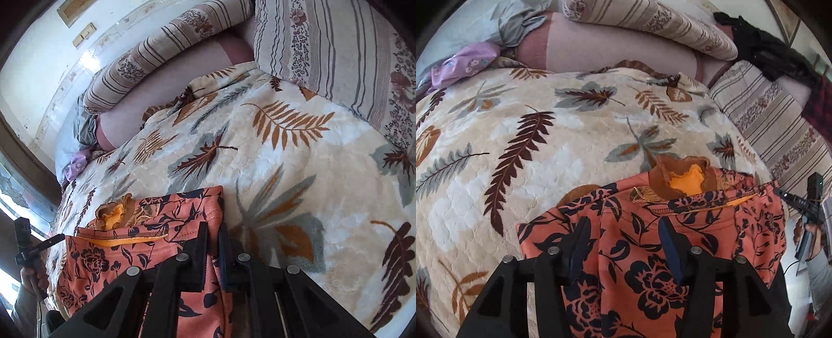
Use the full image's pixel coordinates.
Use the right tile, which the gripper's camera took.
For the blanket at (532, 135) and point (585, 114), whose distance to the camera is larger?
point (585, 114)

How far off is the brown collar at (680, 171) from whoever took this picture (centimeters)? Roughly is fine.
approx. 25 centimeters

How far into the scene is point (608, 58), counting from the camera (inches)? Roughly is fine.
approx. 16 inches

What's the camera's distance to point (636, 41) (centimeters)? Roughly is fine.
approx. 38 centimeters

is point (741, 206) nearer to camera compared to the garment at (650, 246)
no

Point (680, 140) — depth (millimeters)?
approx. 323 millimeters

